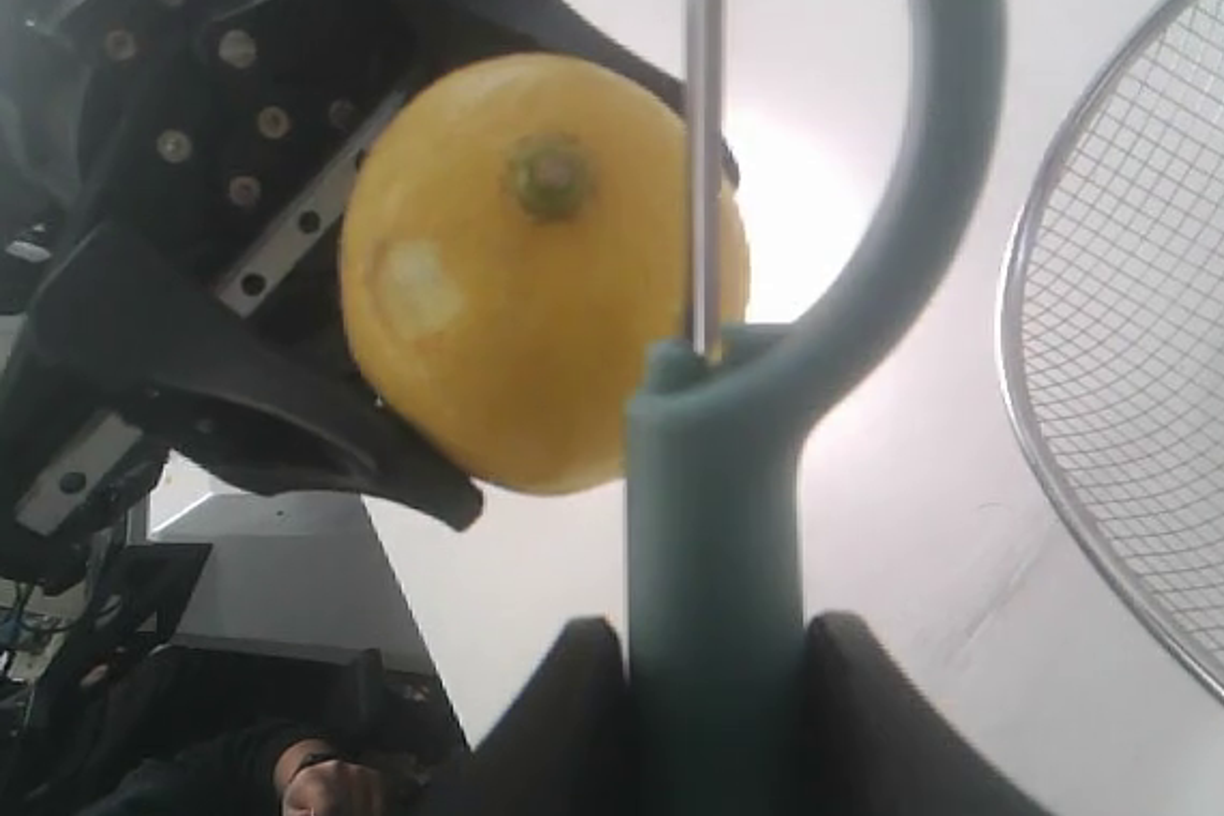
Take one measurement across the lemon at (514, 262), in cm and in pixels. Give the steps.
True size ≈ 5.0 cm
Edge pixels: (440, 447), (594, 64)
Size in pixels = √((594 − 440)² + (447 − 64)²) = 413 px
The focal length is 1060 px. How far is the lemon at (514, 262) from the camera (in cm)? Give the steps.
Depth = focal length × true size / size in pixels = 1060 × 5.0 / 413 = 12.8 cm
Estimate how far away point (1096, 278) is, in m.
0.353
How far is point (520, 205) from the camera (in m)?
0.116
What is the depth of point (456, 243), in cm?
11.9
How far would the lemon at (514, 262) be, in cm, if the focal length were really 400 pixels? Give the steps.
Depth = focal length × true size / size in pixels = 400 × 5.0 / 413 = 4.8 cm
